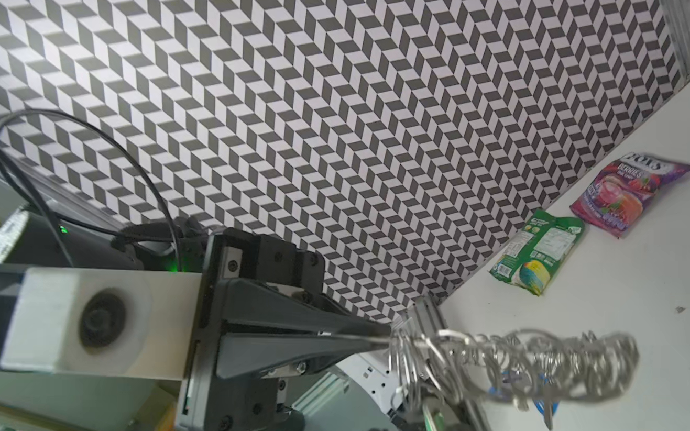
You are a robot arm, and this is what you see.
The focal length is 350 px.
what is distance of the spot at pixel 387,197 to the camera
I need it in centimetres. 67.7
How far back from the lens is the spot at pixel 381,52? I need it in centimetres. 57.3
how far is the spot at pixel 325,19 from the spot at pixel 384,391 in real life
I need it in centimetres. 53.5
please estimate depth for the spot at pixel 384,391
I need it in centimetres. 52.7
